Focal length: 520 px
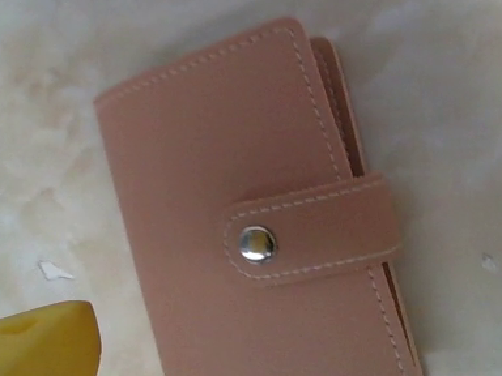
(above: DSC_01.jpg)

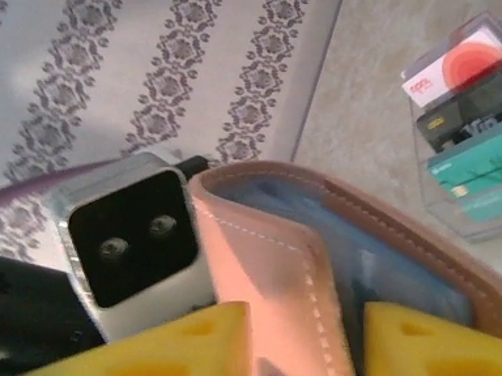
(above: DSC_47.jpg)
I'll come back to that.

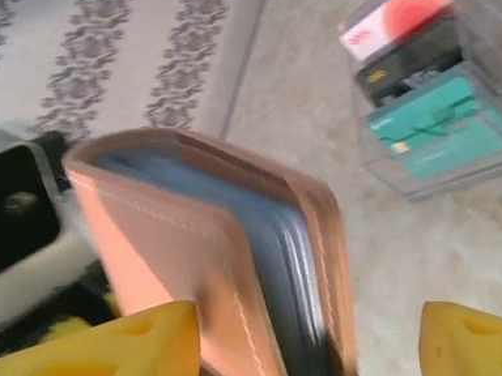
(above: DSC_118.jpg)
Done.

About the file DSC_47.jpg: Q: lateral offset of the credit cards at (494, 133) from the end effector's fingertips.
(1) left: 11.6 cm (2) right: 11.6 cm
(2)
